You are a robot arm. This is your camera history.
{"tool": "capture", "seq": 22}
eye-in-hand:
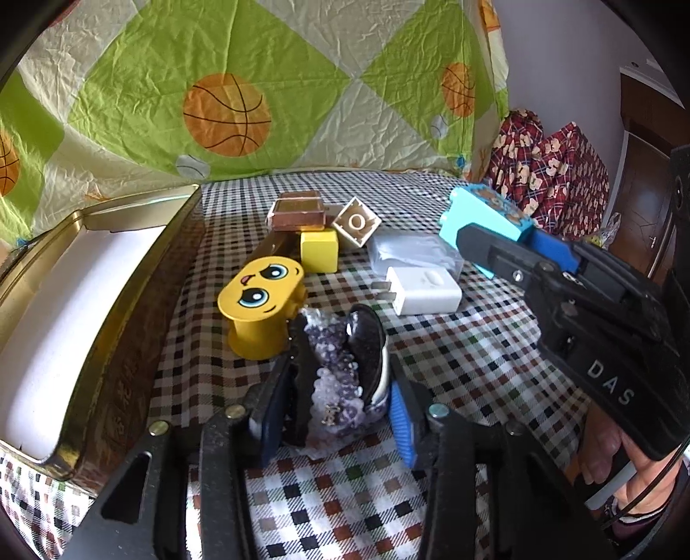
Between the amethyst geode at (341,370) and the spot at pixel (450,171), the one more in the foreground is the amethyst geode at (341,370).
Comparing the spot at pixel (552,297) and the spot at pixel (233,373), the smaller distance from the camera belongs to the spot at pixel (552,297).
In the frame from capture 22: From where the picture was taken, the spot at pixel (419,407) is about 79 mm away.
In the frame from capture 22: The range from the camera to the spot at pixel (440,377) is 138 mm.
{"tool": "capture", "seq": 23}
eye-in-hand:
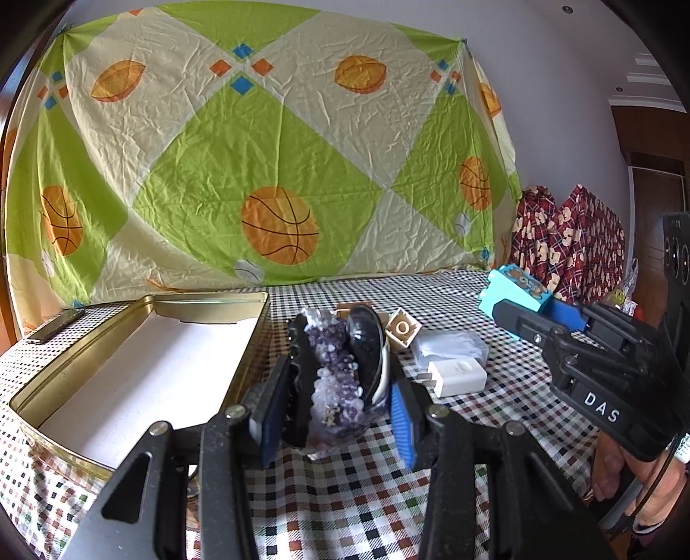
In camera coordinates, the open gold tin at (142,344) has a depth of 256 mm.
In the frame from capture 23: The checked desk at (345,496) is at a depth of 120 mm.
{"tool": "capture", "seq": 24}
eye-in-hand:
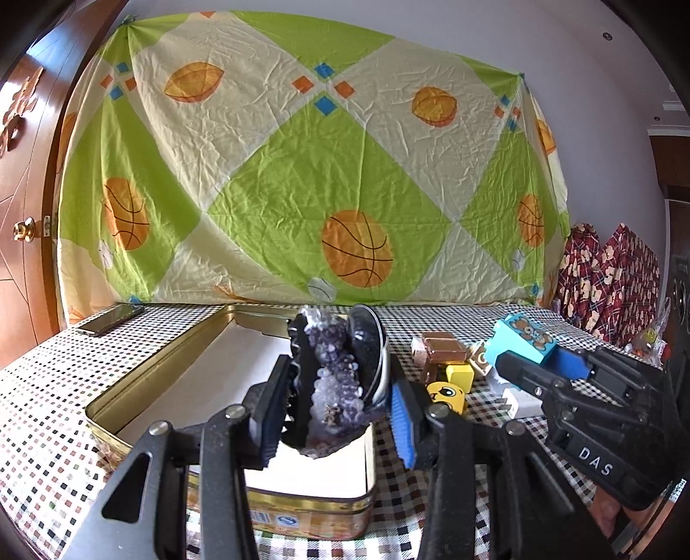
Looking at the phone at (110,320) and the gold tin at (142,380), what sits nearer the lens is the gold tin.
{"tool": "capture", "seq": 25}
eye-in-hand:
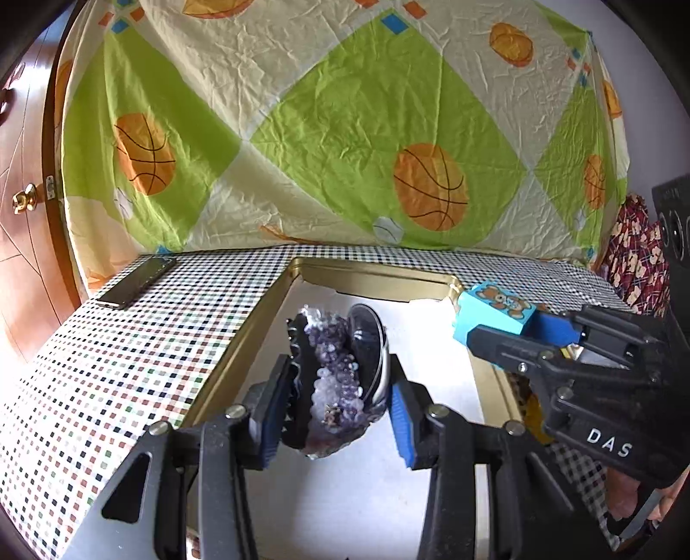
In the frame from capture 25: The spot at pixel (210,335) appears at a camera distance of 252 mm.
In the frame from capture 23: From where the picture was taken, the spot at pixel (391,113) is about 502 mm away.
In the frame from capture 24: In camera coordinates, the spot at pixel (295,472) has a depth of 150 mm.
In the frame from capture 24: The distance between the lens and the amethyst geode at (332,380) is 97 mm.
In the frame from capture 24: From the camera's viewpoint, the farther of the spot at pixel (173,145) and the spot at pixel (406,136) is the spot at pixel (406,136).
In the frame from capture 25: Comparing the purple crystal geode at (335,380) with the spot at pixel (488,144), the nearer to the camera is the purple crystal geode at (335,380).
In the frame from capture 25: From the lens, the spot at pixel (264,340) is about 233 mm away.
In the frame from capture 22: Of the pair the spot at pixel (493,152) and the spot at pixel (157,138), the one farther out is the spot at pixel (493,152).
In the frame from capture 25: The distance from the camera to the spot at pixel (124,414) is 150 mm.
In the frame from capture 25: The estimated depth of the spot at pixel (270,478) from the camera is 127 mm.
